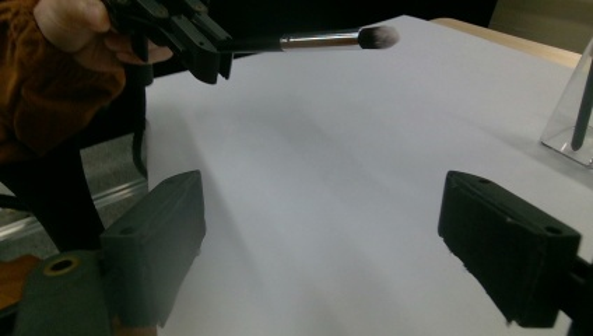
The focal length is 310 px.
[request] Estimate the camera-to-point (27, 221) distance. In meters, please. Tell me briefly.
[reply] I'd say 1.228 m.
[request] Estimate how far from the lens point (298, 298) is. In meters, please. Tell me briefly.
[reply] The depth is 0.191 m.
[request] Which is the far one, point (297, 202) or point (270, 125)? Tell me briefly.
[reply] Looks like point (270, 125).
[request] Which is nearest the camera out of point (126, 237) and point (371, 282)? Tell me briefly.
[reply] Looks like point (126, 237).
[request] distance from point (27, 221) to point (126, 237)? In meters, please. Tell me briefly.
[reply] Approximately 1.590 m.
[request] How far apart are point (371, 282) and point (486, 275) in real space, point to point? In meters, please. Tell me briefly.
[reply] Close to 0.127 m.
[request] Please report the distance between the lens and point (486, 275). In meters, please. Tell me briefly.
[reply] About 0.076 m.
